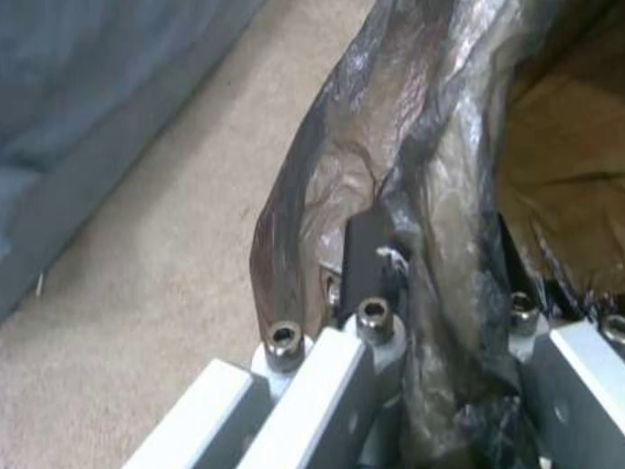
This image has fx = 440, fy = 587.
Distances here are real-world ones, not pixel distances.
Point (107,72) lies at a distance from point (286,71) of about 30.5 cm.
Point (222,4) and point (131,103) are 17.3 cm apart.
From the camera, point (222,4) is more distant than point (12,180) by 25.0 cm.
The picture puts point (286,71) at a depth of 73.8 cm.
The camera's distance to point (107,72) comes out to 50.0 cm.
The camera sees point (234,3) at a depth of 75.1 cm.
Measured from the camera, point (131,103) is 60.1 cm away.
